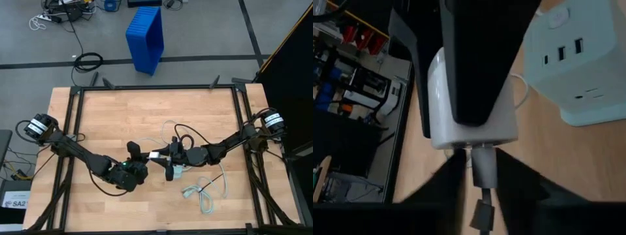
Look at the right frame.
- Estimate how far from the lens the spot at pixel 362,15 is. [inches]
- 50.6 in
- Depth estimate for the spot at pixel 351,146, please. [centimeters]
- 305.8 cm
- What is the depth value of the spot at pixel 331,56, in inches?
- 116.1 in
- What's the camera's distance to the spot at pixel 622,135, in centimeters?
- 18.9 cm
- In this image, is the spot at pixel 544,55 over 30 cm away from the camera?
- No
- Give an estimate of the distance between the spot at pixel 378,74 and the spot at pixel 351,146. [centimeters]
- 123.3 cm
